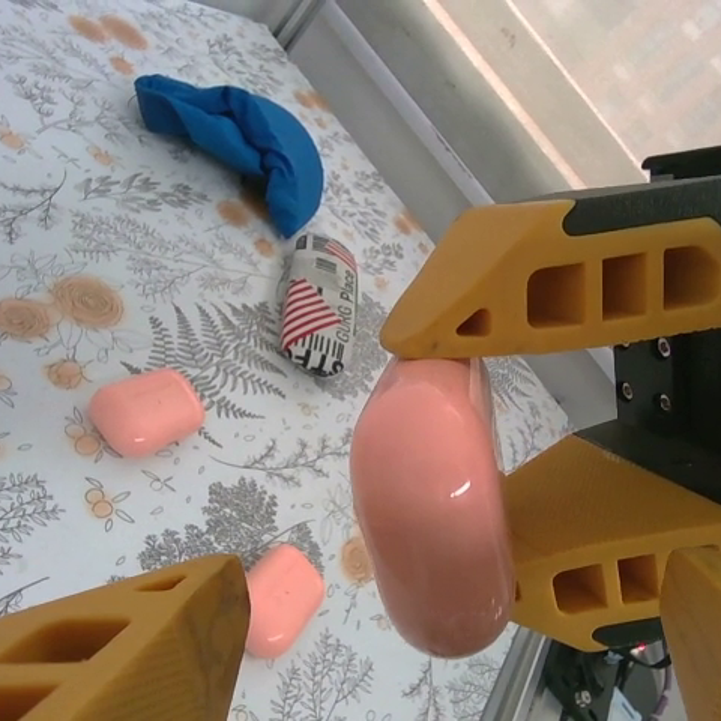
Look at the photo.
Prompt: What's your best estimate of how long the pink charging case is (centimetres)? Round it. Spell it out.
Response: four centimetres

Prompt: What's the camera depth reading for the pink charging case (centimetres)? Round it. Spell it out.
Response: eight centimetres

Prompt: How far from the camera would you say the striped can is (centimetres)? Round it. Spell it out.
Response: forty-seven centimetres

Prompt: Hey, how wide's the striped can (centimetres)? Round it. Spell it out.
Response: seven centimetres

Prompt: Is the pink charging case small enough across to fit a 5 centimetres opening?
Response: yes

